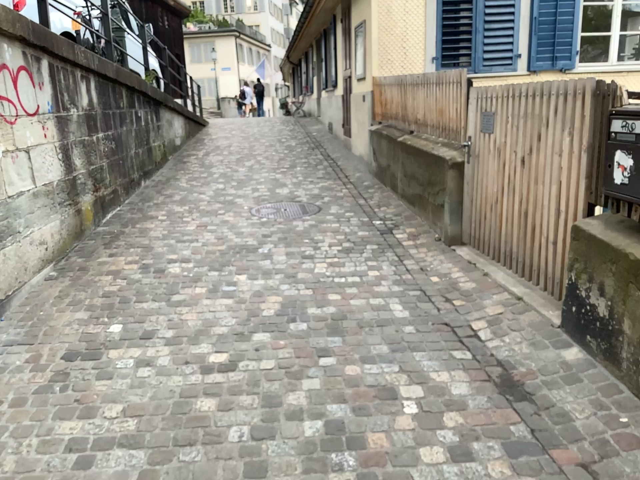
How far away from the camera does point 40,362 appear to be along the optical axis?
8.63 ft

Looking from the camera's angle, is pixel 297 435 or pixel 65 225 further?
pixel 65 225

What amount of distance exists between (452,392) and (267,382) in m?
0.84

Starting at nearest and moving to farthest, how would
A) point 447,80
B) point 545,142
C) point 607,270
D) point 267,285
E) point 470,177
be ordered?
point 607,270 → point 545,142 → point 267,285 → point 470,177 → point 447,80

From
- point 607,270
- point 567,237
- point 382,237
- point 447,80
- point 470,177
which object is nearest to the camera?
point 607,270

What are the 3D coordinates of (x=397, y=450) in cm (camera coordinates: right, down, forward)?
(32, 80, 205)

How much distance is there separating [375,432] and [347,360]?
0.57 meters

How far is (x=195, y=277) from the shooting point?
3764mm

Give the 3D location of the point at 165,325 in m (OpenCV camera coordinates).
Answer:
(-0.85, 0.48, 3.04)

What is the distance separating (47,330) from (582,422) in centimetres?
270

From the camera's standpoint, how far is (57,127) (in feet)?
13.6

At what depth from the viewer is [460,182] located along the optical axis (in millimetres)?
4102

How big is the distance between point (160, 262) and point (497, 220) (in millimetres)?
2464

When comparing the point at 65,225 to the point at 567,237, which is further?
the point at 65,225

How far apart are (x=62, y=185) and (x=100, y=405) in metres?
2.43

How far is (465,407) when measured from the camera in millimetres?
2309

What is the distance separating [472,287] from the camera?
3.53 meters

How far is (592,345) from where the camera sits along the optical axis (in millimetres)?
2510

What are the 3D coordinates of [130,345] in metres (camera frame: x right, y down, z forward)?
(-0.97, 0.55, 2.82)

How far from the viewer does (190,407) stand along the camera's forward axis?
2.30 metres

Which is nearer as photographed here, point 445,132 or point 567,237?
point 567,237

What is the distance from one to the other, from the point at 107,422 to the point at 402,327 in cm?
161

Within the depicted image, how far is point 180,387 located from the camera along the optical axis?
2439 millimetres
